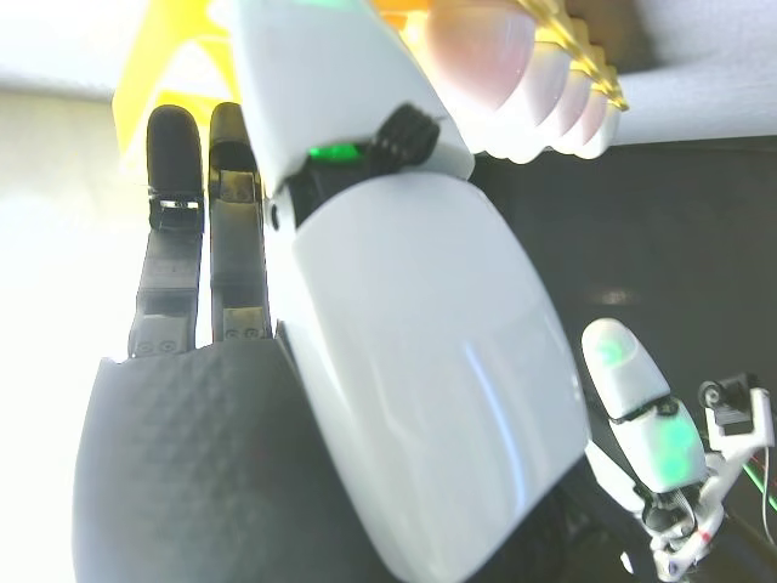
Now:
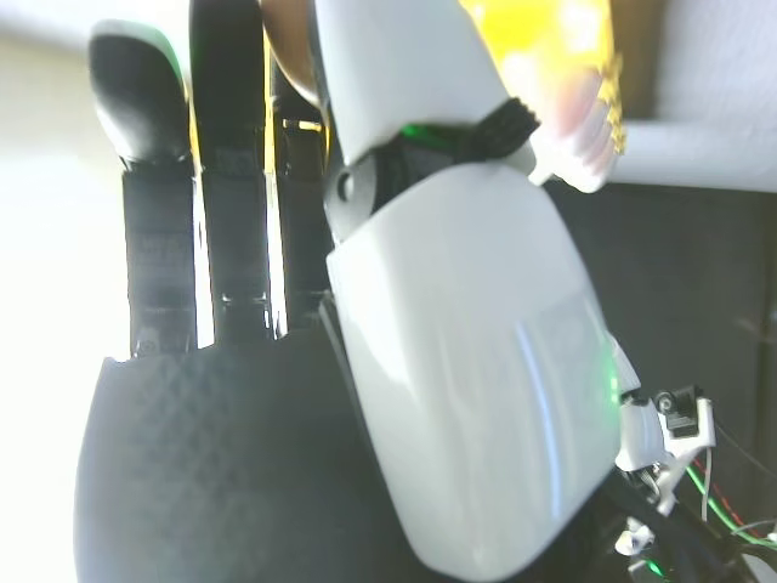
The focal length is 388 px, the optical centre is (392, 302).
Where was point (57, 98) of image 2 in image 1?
[20, 142]
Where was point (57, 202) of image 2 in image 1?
[34, 245]
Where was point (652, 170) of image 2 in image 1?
[673, 124]
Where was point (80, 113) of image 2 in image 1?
[45, 153]
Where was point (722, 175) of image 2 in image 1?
[758, 118]
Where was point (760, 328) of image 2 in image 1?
out of view
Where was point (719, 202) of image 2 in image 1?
[759, 149]
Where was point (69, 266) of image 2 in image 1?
[55, 308]
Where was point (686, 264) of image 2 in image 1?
[727, 223]
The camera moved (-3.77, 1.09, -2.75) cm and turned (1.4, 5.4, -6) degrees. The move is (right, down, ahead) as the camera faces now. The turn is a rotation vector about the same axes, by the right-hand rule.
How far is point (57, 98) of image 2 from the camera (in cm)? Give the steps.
Match in image 1: (20, 142)
Lens distortion: too large to triangulate
Depth by eye ≈ 28.5 cm
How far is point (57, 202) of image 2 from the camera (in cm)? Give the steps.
Match in image 1: (34, 245)
Lens distortion: too large to triangulate
Depth by eye ≈ 29.1 cm
